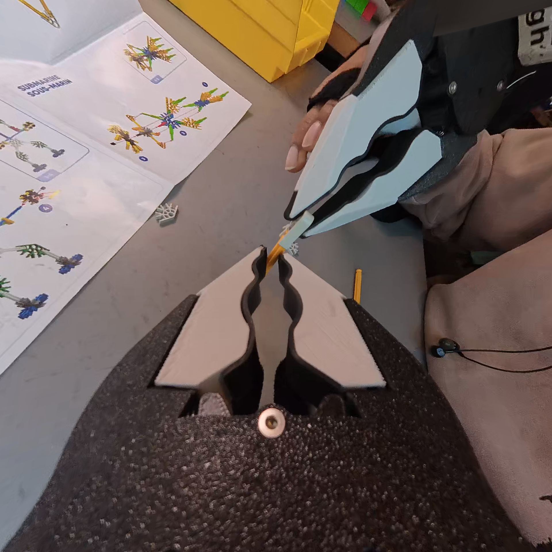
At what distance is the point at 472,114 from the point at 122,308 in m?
0.249

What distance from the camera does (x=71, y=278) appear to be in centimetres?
14.8

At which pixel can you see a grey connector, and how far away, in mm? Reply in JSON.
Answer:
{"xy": [166, 212], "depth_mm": 193}

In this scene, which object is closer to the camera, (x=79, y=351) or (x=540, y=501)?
(x=79, y=351)

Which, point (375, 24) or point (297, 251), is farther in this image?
point (375, 24)

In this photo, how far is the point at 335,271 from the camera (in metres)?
0.254

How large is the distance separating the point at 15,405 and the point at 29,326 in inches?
1.56

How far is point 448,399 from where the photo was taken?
8.59 inches

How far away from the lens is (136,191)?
0.624 feet

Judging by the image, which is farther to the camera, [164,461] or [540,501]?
[540,501]

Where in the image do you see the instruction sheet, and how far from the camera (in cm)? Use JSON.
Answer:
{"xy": [89, 167], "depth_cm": 18.3}

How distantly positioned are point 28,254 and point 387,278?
32.7cm

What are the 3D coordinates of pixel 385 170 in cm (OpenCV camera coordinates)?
(6.2, -6.0, 13.1)

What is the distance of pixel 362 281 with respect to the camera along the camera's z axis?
0.265m

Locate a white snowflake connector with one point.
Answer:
(293,247)

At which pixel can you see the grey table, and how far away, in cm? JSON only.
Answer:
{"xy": [209, 268], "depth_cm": 19.2}

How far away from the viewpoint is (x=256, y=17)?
1.006ft

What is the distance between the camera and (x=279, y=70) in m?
0.353

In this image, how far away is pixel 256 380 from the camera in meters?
0.169

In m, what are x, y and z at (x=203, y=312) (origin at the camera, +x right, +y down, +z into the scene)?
(-0.027, 0.014, 0.088)

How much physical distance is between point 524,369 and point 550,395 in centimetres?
2.1

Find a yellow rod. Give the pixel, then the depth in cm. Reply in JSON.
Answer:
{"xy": [272, 257], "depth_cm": 13.8}
